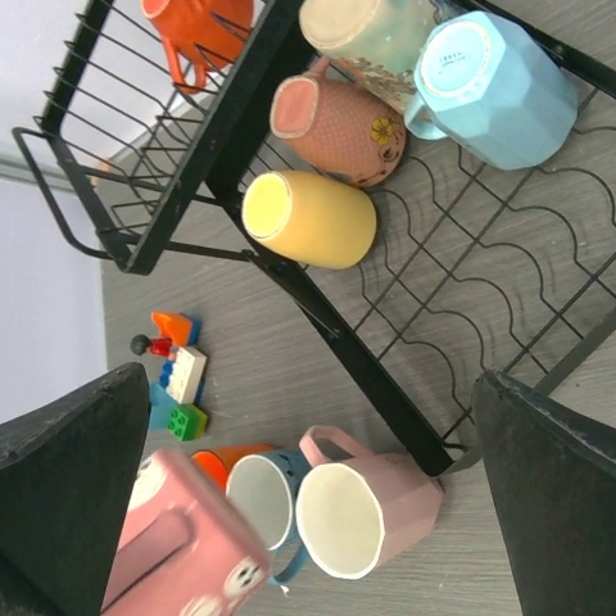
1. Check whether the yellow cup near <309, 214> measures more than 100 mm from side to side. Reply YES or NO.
NO
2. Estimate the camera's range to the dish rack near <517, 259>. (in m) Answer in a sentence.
In this image, the depth of the dish rack near <517, 259> is roughly 0.426 m.
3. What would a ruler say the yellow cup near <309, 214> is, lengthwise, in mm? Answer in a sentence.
The estimated length of the yellow cup near <309, 214> is 119 mm.
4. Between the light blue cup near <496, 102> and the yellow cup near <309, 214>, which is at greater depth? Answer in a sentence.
Given the light blue cup near <496, 102> and the yellow cup near <309, 214>, the farther one from the lens is the yellow cup.
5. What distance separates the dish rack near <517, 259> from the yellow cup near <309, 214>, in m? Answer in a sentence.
As the crow flies, the dish rack near <517, 259> to the yellow cup near <309, 214> is 0.166 m.
